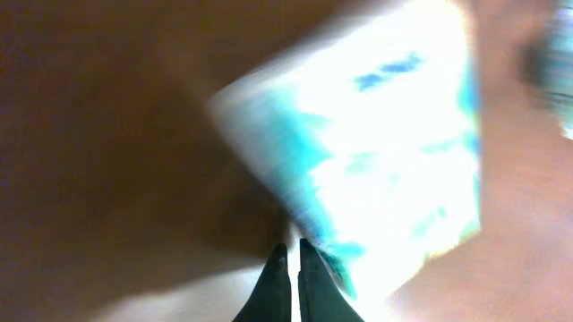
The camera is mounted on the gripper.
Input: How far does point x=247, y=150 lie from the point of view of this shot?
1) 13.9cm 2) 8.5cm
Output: 2)
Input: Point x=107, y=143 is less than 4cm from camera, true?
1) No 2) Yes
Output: 1)
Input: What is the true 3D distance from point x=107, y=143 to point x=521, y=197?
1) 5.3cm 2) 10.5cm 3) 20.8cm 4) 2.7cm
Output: 3)
